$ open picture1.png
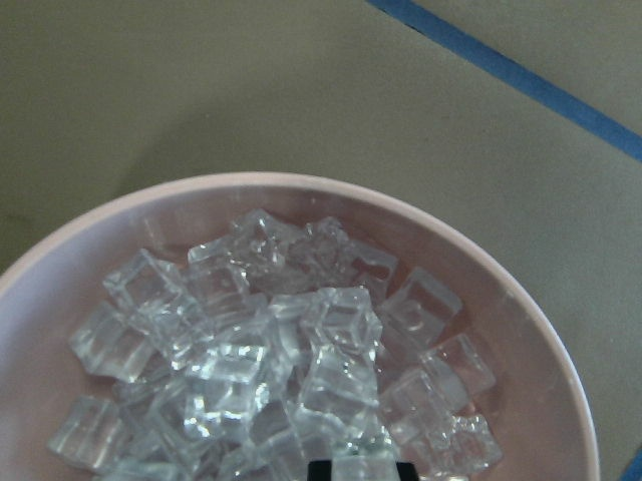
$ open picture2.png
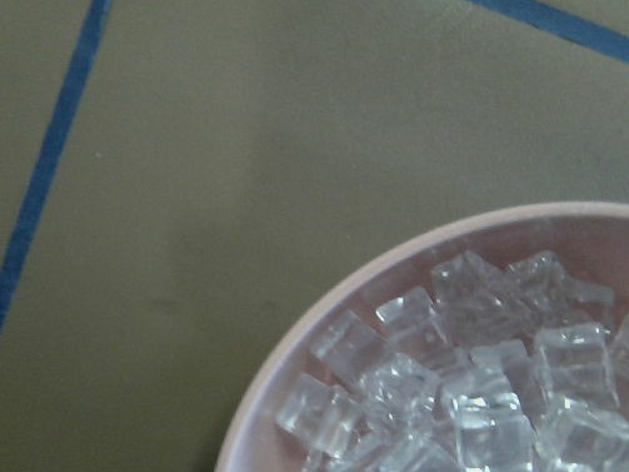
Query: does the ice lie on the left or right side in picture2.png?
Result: Right
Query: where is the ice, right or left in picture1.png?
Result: Left
